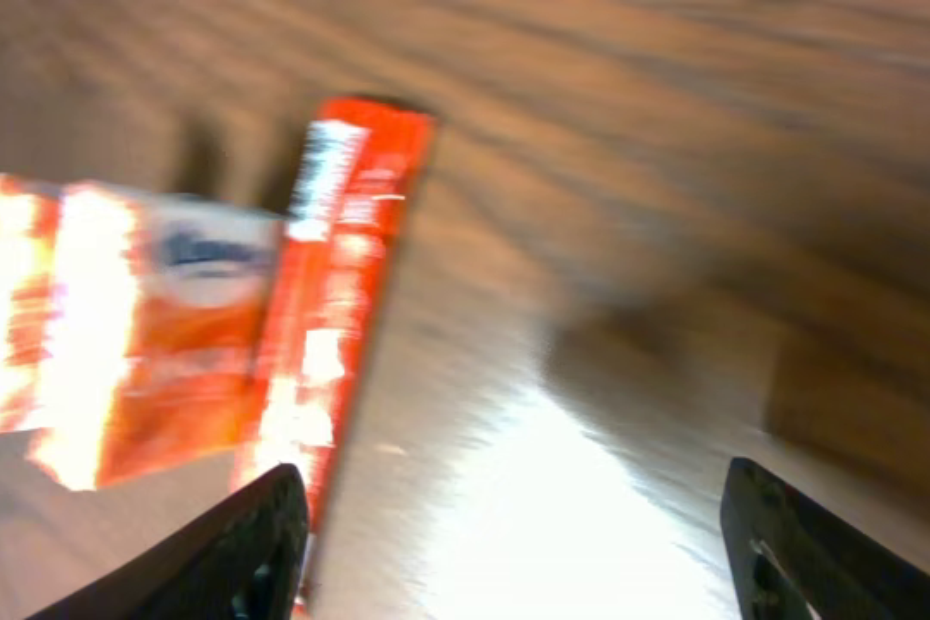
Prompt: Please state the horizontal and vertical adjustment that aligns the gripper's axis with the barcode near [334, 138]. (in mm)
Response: 47 mm left and 50 mm up

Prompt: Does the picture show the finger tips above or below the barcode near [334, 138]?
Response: below

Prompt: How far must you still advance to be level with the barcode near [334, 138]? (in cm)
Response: 8.5 cm

